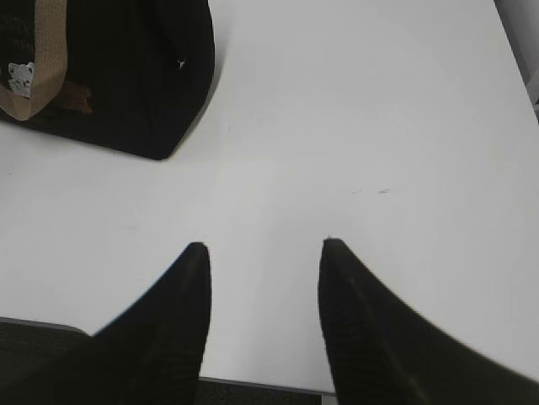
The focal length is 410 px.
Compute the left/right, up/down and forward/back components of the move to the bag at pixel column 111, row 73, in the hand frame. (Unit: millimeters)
123 to the left, 17 up and 253 forward
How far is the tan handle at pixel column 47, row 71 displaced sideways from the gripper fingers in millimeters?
171 to the left
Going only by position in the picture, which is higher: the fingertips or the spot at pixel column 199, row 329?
the fingertips
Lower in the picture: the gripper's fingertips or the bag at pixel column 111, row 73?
the gripper's fingertips
